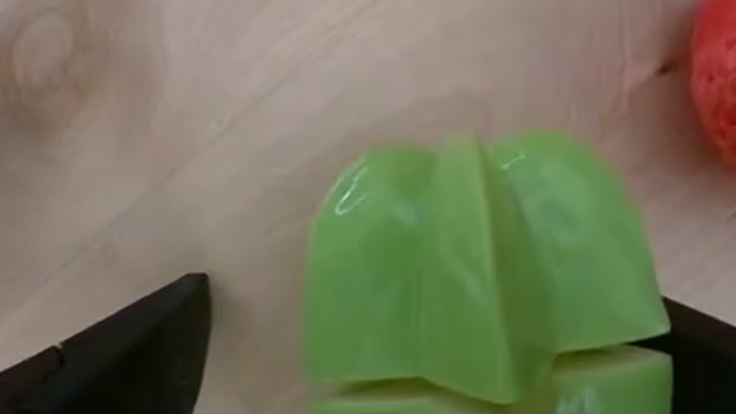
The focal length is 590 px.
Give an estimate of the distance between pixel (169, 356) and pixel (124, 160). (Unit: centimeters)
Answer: about 4 centimeters
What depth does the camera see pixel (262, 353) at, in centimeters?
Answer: about 10 centimeters
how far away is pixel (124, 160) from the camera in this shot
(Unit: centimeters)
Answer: about 10 centimeters
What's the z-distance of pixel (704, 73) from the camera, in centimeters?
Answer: about 9 centimeters
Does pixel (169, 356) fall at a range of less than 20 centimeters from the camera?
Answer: yes
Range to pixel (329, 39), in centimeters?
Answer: about 10 centimeters
